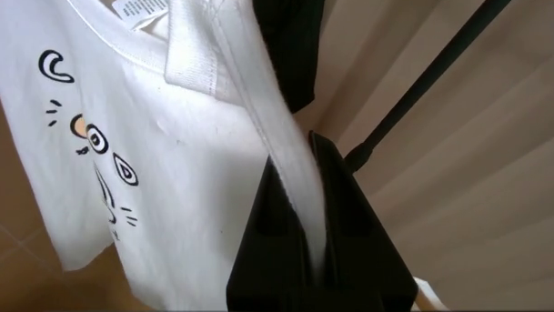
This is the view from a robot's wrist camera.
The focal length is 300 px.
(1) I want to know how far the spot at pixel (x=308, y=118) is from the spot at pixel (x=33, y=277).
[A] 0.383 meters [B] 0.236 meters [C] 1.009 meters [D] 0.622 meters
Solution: [C] 1.009 meters
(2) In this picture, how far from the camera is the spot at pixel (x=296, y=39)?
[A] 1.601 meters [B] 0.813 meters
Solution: [B] 0.813 meters
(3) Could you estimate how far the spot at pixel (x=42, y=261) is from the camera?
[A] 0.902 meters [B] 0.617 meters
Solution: [A] 0.902 meters
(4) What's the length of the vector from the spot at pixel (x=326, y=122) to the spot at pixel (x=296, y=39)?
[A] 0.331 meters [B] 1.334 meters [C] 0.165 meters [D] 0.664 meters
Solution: [A] 0.331 meters
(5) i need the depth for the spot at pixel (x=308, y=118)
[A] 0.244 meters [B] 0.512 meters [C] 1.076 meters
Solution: [C] 1.076 meters
